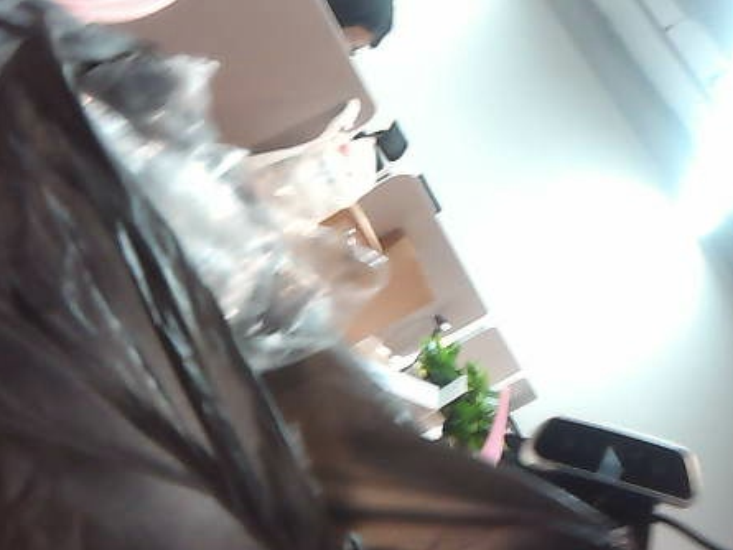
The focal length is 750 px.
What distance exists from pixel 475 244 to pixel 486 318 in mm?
2745

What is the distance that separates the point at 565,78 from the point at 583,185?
864 millimetres

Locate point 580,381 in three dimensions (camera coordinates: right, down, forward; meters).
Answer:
(1.396, 0.693, 4.823)

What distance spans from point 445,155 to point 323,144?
176.10 inches

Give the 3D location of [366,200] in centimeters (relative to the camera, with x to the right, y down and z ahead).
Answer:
(0.0, -13.1, 130.3)

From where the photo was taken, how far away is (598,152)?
5258mm

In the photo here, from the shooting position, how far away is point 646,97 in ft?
17.333

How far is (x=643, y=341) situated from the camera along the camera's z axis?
191.17 inches

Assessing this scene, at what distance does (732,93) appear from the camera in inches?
155.91

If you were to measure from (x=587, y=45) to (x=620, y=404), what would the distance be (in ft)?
8.714

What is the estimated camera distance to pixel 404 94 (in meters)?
5.560

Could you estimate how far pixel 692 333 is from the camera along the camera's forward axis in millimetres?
4834

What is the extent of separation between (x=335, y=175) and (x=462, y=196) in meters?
4.328

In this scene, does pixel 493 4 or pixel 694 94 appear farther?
pixel 493 4

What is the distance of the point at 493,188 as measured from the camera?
5.266 metres

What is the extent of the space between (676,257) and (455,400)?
387.4 centimetres

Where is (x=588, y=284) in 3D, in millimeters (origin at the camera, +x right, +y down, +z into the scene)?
(1506, 62, 4996)

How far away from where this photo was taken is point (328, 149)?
1011mm

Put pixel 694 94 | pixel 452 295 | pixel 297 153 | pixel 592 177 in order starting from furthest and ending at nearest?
pixel 592 177
pixel 694 94
pixel 452 295
pixel 297 153

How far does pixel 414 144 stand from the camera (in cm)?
543.0

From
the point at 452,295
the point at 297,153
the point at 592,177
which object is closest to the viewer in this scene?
the point at 297,153

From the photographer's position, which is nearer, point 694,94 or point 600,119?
point 694,94

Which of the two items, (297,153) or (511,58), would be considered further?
(511,58)
